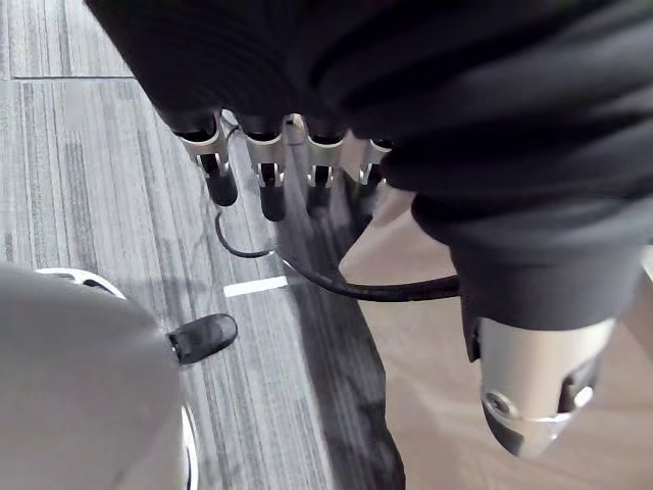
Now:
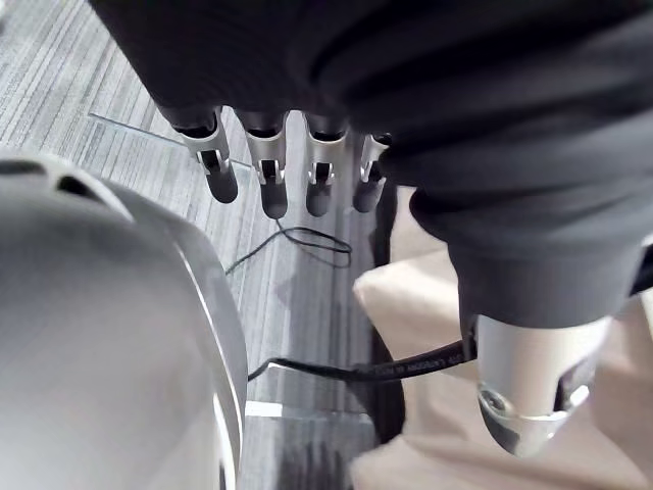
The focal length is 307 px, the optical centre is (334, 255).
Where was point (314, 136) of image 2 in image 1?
on the gripper
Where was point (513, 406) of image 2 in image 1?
on the gripper
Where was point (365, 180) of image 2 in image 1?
on the gripper
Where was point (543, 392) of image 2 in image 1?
on the gripper
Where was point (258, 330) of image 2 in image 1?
[242, 220]
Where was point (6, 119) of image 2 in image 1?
out of view
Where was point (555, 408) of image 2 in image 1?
on the gripper
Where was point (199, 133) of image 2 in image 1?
on the gripper
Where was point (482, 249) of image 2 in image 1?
on the gripper
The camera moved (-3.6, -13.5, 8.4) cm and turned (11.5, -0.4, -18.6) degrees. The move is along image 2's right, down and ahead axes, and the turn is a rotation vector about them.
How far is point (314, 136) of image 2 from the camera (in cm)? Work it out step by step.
Same point in image 1: it moves with the camera, so can't triangulate
Estimated depth ≈ 14.5 cm
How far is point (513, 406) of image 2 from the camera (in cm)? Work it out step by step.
Same point in image 1: it moves with the camera, so can't triangulate
Estimated depth ≈ 8.6 cm
